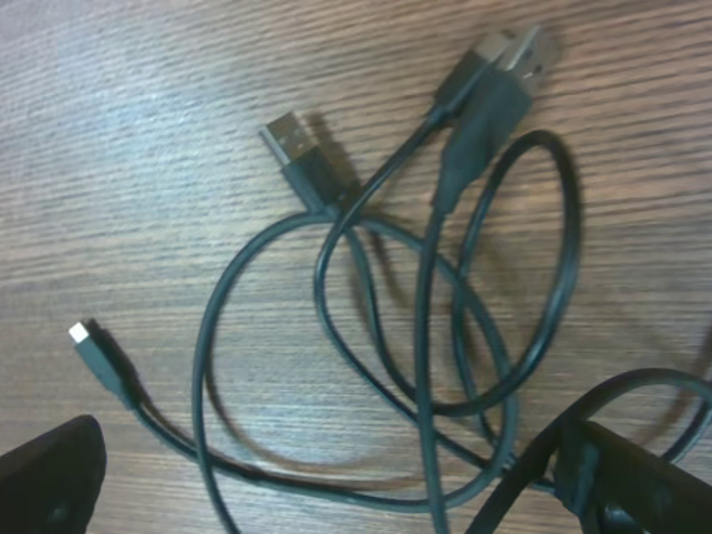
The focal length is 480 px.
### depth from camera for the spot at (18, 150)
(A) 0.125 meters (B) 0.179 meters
B

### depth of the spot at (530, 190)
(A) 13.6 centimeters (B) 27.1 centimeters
A

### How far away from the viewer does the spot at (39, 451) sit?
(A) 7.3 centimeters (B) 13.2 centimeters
A

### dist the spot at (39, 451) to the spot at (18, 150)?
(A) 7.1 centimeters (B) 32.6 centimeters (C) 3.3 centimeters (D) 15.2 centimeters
D

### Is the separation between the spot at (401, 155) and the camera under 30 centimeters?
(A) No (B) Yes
B

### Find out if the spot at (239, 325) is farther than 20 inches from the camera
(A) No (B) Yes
A

